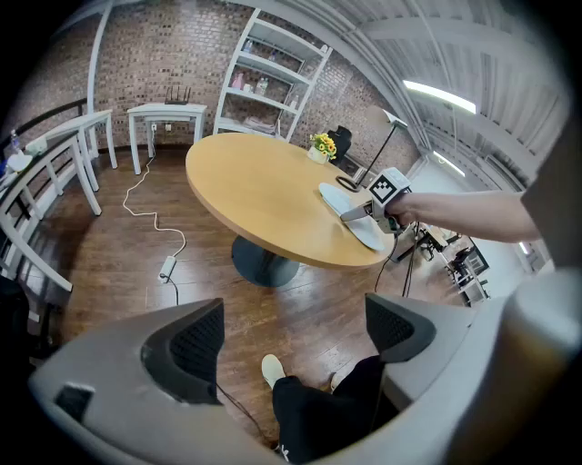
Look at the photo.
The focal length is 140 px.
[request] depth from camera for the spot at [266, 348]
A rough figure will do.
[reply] It's roughly 71 centimetres from the lens.
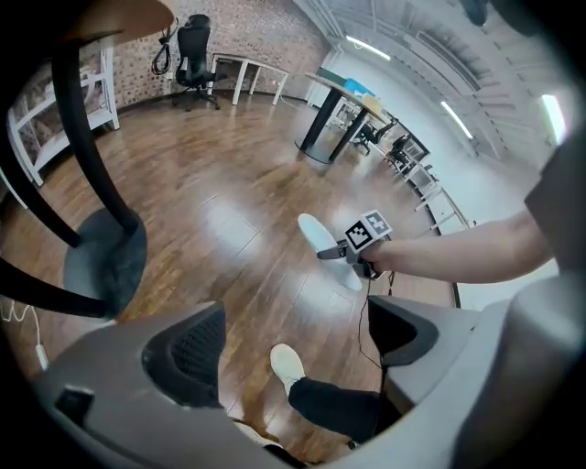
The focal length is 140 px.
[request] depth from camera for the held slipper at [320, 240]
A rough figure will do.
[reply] It's roughly 45 centimetres from the lens.
